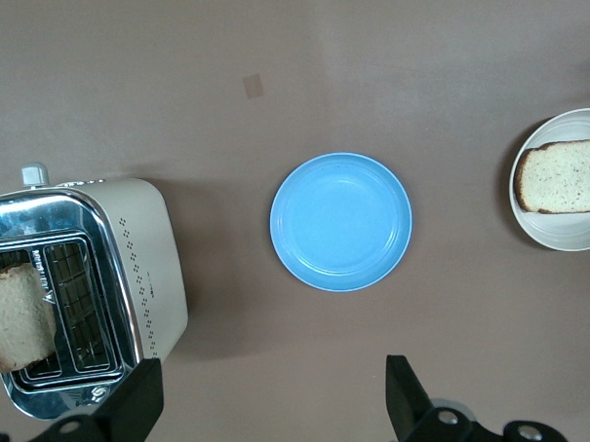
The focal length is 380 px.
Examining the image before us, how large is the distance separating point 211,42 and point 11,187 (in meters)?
0.36

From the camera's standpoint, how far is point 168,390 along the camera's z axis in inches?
23.86

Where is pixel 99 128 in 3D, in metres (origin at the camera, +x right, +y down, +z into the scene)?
(-0.275, -0.132, 0.534)

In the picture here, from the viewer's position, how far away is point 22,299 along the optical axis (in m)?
0.38

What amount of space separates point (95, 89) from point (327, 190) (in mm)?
353

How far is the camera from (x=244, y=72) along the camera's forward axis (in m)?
0.52

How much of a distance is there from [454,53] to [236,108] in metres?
0.31

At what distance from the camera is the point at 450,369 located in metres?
0.59

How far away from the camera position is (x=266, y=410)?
2.000 ft

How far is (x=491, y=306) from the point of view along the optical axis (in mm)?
571

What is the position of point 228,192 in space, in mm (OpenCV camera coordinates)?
(-96, -42, 548)

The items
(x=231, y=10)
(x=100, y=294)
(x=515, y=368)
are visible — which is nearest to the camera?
(x=100, y=294)

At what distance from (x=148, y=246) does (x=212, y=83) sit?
0.787 ft

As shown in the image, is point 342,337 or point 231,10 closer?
point 231,10

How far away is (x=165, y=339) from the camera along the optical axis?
46.3 centimetres

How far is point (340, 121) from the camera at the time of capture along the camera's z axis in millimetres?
528

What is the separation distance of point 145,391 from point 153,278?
1.090 feet

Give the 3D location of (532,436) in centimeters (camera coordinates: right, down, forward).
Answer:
(5.8, 5.3, 9.1)

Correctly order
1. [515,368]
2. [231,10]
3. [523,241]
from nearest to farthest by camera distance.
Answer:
[231,10]
[523,241]
[515,368]

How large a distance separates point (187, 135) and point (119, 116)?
0.325 ft

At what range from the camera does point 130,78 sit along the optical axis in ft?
1.71

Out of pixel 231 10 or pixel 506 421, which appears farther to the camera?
pixel 506 421

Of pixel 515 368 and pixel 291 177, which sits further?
pixel 515 368
